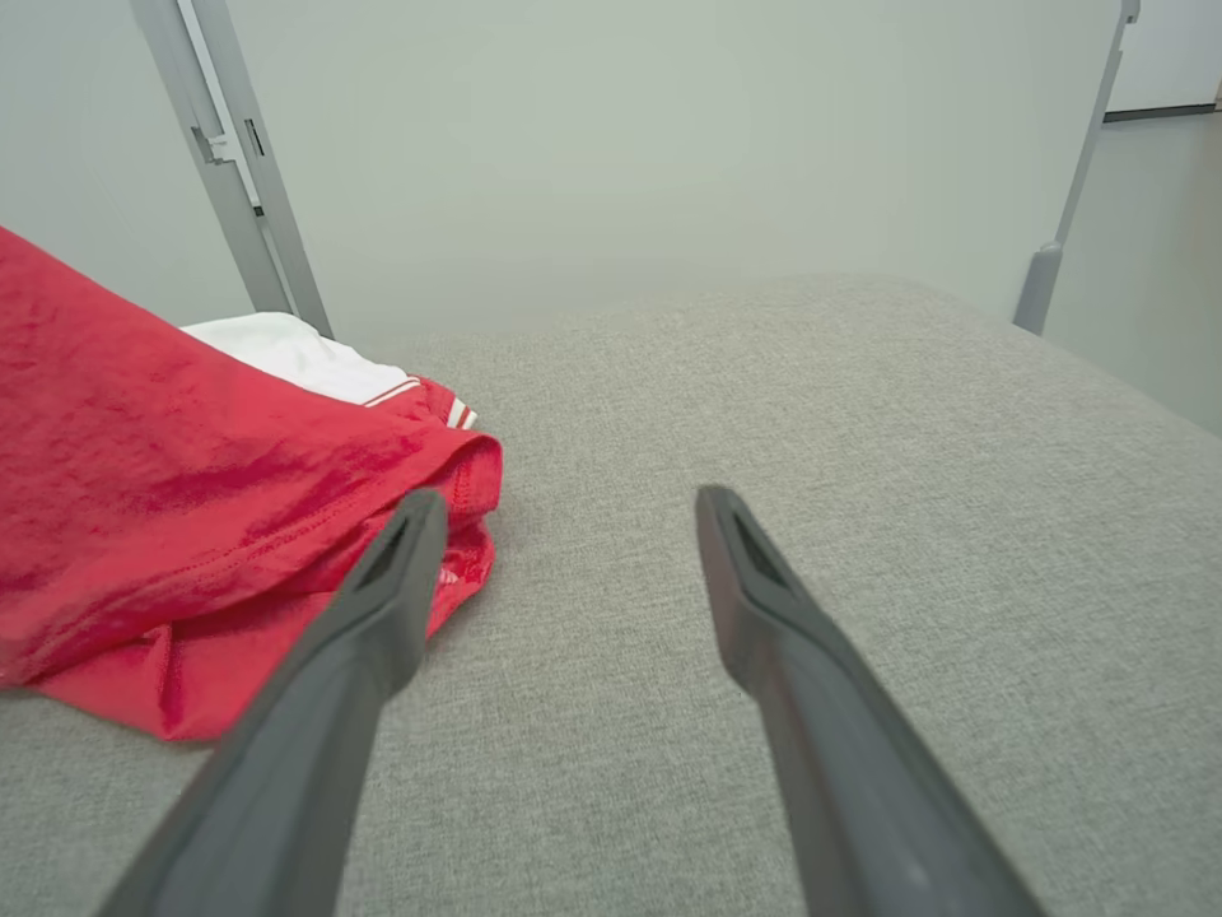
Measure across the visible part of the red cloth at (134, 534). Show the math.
Actual size: about 13.4 cm
Opposite edges: (92, 712), (183, 333)
Apparent size = sqrt((183 - 92)^2 + (712 - 333)^2) = 390 px
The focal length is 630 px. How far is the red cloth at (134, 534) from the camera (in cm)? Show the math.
Depth = focal length * actual size / apparent size = 630 * 13.4 / 390 = 21.6 cm
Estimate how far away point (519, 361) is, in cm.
39.4
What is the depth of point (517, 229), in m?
0.721
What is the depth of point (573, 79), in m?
0.645
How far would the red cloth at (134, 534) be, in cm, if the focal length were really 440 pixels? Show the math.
Depth = focal length * actual size / apparent size = 440 * 13.4 / 390 = 15.1 cm
